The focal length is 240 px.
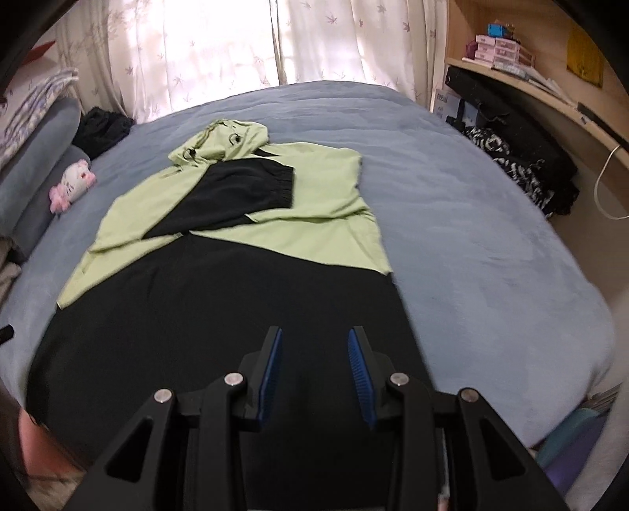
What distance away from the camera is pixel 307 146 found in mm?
474

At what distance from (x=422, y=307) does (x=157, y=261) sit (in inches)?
13.94

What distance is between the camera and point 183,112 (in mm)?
930

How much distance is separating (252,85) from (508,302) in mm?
1487

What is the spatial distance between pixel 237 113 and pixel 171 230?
2.067 ft

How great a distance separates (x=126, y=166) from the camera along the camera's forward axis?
574 mm

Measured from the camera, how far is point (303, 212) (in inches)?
13.10

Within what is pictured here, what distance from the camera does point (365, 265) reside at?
26.9 centimetres

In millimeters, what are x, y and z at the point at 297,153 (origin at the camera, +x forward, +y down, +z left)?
(471, -250, 39)

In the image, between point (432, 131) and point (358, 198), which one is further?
point (432, 131)

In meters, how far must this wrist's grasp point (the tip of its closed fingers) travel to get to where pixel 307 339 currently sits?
0.090

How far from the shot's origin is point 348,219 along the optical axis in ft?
1.062

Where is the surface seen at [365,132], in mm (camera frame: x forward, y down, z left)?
(553, -365, -132)

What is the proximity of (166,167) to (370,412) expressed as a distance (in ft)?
2.252

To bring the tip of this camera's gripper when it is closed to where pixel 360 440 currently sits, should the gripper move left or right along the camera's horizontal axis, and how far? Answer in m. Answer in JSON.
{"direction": "right", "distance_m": 0.034}

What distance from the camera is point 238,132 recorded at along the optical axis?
1.688 feet

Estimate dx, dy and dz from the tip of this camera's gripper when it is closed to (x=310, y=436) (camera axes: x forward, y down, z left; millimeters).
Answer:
(26, 94, 5)

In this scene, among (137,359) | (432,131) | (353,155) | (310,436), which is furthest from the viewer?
(432,131)

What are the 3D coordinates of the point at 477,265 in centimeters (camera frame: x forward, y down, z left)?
(26.7, -0.5, -21.5)

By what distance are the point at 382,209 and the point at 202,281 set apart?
27.1 centimetres

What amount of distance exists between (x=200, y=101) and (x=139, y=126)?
0.417 m

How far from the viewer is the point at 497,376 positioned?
0.567 feet

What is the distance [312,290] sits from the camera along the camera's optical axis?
9.94 inches

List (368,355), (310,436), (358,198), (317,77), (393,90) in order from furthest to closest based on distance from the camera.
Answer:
1. (317,77)
2. (393,90)
3. (358,198)
4. (310,436)
5. (368,355)

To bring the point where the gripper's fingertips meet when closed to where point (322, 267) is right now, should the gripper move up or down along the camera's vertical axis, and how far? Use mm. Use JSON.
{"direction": "up", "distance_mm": 40}

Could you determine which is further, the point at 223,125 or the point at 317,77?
the point at 317,77

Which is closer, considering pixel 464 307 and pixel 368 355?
pixel 368 355
